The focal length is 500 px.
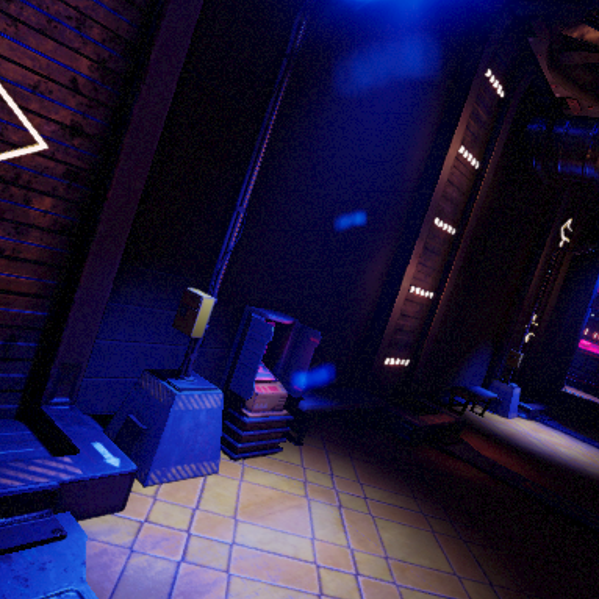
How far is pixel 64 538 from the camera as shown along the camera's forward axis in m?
4.27

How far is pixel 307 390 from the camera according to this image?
28.3ft

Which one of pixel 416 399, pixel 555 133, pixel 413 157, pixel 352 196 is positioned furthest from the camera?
pixel 555 133

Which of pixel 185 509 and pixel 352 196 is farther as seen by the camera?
pixel 352 196

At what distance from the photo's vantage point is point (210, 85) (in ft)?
20.9

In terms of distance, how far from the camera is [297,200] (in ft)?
26.6

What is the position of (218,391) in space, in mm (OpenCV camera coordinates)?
(-975, 1122, 6246)

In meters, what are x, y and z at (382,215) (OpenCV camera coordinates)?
(1.69, -1.71, 9.93)

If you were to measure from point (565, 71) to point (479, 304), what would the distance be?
6.91 metres

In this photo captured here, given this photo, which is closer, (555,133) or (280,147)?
(280,147)

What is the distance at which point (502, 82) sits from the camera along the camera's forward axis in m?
11.5

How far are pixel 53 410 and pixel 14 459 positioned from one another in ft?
2.45

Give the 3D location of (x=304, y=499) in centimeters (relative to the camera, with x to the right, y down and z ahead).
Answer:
(8, 253, 642)

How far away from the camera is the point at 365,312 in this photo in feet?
34.7

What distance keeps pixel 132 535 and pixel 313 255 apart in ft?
17.4

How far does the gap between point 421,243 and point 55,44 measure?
25.0 ft

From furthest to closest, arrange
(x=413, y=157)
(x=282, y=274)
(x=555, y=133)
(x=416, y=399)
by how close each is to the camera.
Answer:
(x=555, y=133) > (x=416, y=399) > (x=413, y=157) > (x=282, y=274)

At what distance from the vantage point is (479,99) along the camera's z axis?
10.9 m

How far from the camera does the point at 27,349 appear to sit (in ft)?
18.5

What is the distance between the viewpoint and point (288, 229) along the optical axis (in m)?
8.16

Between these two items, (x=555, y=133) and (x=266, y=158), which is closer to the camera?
(x=266, y=158)

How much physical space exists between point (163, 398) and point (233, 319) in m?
2.29

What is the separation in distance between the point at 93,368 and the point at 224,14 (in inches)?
185
